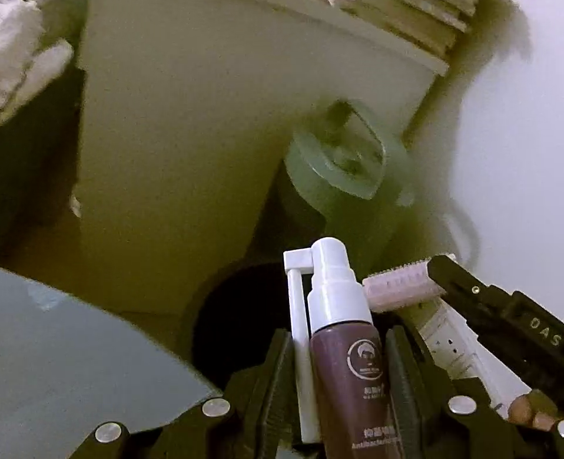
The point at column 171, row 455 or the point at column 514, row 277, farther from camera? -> The point at column 514, row 277.
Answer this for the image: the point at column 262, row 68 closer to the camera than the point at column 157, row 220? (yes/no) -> Yes.
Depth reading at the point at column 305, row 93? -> 21.6 inches.
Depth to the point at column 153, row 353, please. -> 8.5 inches.
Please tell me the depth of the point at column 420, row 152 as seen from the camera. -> 25.0 inches.
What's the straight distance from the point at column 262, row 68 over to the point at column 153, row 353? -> 17.3 inches.
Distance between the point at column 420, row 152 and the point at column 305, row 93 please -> 9.8 inches.
